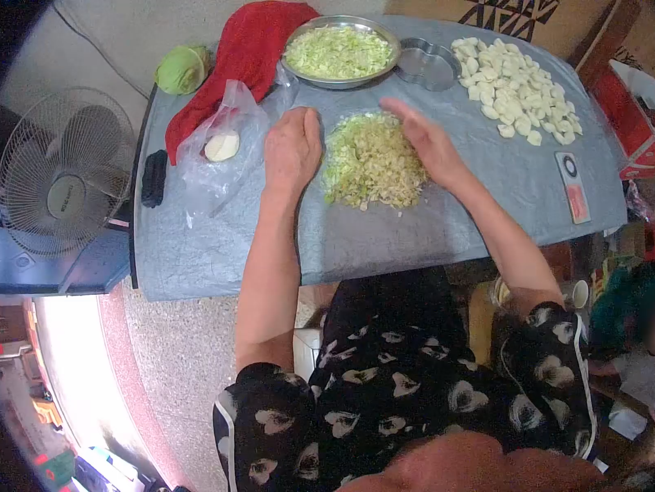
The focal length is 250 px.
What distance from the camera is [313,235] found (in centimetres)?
36.8

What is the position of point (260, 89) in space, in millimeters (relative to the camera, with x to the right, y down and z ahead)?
(-123, -269, 368)

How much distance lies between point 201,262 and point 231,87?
10.53 inches

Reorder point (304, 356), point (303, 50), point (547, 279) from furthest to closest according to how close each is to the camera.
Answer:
point (304, 356) > point (303, 50) > point (547, 279)

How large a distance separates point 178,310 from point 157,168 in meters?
1.004

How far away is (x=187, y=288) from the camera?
1.248 ft

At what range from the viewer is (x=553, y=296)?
25.4cm

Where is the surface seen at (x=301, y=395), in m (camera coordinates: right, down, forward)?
(-0.035, 0.181, 0.267)

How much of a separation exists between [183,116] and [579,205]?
79.6 cm

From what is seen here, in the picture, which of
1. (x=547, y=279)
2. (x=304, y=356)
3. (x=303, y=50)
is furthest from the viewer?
(x=304, y=356)

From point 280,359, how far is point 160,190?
1.184 feet

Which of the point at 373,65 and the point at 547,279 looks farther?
the point at 373,65

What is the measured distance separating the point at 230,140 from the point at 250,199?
0.379 feet

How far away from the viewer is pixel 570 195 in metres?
0.323

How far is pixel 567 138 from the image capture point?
331 mm

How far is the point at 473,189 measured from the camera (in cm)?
29.1

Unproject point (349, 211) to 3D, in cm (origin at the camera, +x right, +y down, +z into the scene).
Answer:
(3.1, -5.1, 36.6)

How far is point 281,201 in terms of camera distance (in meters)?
0.312

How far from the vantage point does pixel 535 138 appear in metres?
0.341

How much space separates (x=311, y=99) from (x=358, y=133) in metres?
0.126

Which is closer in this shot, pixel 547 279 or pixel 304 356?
pixel 547 279

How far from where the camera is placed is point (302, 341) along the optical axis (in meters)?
0.661
